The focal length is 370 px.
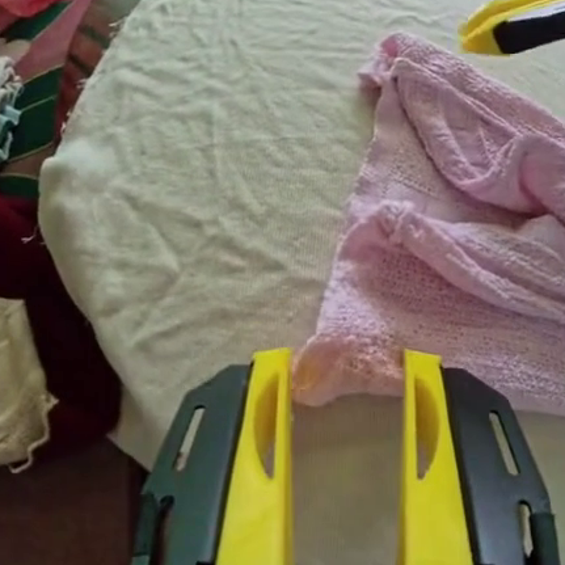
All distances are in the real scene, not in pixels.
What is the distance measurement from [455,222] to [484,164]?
60mm

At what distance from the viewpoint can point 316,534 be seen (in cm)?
15.2

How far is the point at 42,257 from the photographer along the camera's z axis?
9.42 inches

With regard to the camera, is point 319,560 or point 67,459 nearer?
point 319,560

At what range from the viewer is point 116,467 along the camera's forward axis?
221 mm

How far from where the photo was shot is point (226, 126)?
8.72 inches

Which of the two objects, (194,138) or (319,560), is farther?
(194,138)

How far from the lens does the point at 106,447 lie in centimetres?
22.5

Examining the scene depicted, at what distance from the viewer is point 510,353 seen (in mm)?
178

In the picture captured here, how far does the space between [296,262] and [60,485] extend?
0.748 feet

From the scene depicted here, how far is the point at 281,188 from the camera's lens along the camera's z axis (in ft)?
0.687

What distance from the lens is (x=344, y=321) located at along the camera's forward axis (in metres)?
0.174

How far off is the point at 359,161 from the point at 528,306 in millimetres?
132

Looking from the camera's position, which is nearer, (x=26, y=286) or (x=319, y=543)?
(x=319, y=543)

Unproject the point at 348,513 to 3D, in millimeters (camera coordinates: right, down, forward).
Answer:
(29, 113, 156)

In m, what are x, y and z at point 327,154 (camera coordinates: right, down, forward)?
(0.025, -0.079, 0.220)

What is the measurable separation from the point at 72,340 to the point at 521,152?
309 millimetres

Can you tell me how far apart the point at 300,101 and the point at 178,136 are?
0.081 metres

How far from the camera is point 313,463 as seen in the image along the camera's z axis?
0.163 m

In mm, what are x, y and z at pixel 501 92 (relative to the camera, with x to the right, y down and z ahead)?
(160, -157, 240)

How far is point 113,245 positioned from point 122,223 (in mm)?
13
